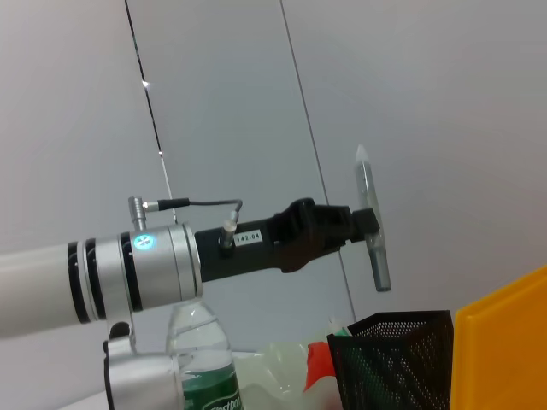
Q1. Tell me the distance between the camera and the pen holder at column 394, row 358. Answer in millimetres. Tell me briefly.
A1. I'd say 369 mm.

Q2. The point at column 97, row 143 or the point at column 424, row 382, farther from camera? Tell me briefly.
A2. The point at column 97, row 143 is further.

Q3. Let me know the depth of the point at column 507, row 20. Answer in millimetres. Tell me briefly.
A3. About 521 mm.

Q4. How far is the point at column 156, row 65 located from the pen holder at column 394, row 358? Answer in millimetres. Tell me briefly.
A4. Roughly 796 mm in a straight line.

